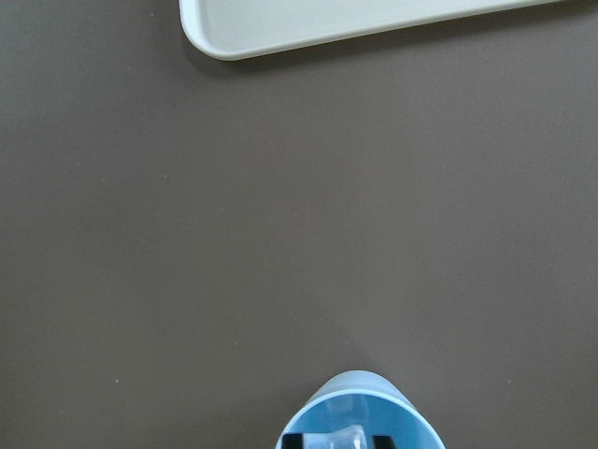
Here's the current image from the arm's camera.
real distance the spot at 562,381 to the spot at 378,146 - 18 cm
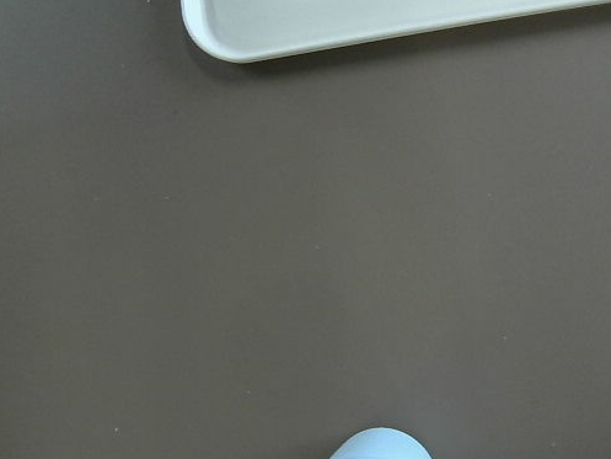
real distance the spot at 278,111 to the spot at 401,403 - 18 cm
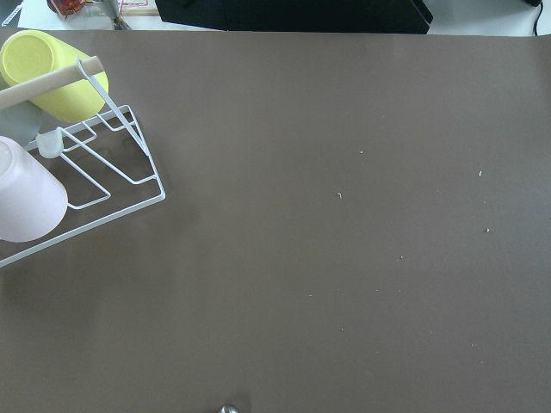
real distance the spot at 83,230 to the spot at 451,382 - 44 cm
